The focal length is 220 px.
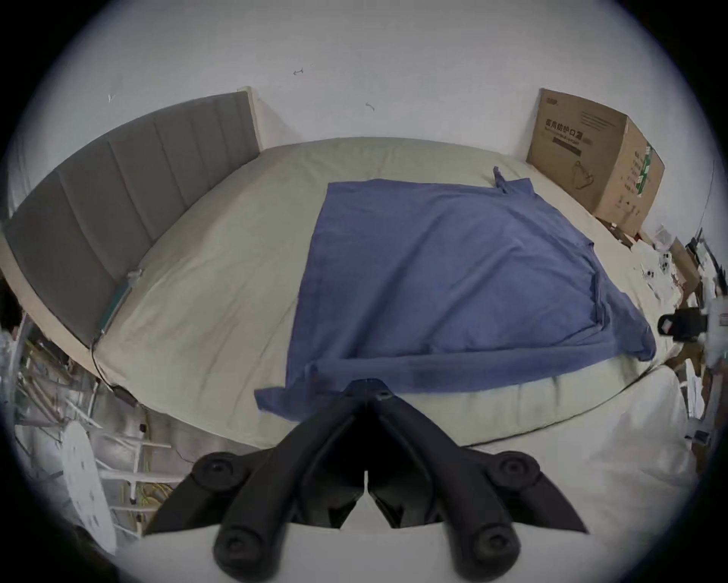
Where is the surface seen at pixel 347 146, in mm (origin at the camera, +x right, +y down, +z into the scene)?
(-69, -594, 750)

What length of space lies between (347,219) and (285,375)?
0.896ft

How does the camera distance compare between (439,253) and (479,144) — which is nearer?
(439,253)

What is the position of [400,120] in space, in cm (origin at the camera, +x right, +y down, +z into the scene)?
(17.9, -84.8, 83.8)

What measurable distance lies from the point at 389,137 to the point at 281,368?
111.6cm

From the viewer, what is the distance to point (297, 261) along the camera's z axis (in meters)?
0.291

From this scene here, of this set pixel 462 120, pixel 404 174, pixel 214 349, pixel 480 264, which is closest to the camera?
pixel 214 349

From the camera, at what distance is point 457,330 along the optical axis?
0.215 metres

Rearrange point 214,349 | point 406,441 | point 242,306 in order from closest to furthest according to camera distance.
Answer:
point 406,441
point 214,349
point 242,306

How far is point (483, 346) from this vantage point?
0.201 m

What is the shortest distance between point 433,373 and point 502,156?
1.209 m

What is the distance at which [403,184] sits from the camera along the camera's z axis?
464 millimetres

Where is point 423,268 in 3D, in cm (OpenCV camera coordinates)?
(7.8, -3.2, 27.7)

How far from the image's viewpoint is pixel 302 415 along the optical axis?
0.155m

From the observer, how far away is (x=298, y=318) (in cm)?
22.8

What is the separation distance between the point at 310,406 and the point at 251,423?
61 millimetres

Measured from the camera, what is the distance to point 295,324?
223 mm

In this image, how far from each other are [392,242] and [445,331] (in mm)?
158

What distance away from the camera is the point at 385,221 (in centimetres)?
35.4

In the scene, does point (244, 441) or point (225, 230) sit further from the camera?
point (225, 230)

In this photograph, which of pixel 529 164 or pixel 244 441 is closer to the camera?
pixel 244 441

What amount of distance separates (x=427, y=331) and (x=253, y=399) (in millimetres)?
184

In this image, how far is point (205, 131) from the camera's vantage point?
1.539 ft
